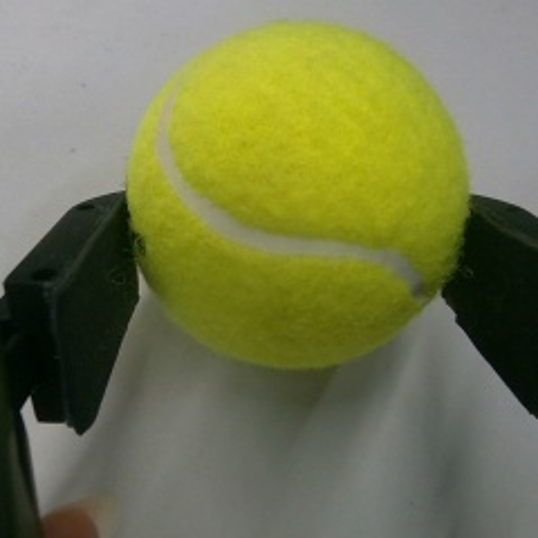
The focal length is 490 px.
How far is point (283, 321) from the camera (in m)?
0.075
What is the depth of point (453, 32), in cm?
19.4
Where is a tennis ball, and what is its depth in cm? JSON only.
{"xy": [297, 173], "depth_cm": 6.6}
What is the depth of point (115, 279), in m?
0.092
